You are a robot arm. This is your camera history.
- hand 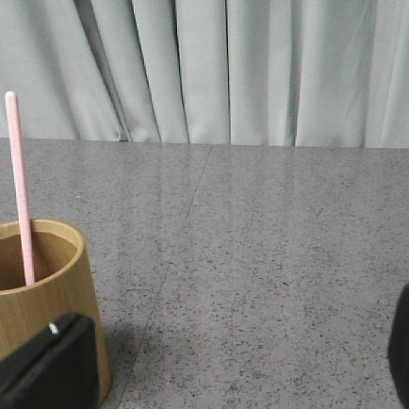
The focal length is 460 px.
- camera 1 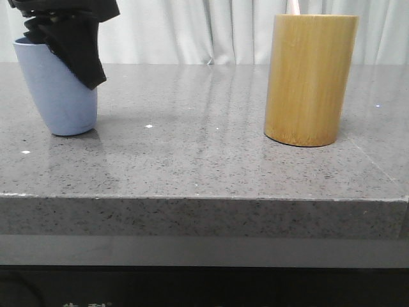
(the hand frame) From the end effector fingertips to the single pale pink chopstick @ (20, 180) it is 0.256 m.
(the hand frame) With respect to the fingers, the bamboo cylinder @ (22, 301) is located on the left.
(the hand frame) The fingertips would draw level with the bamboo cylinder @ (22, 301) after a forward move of 0.134 m.
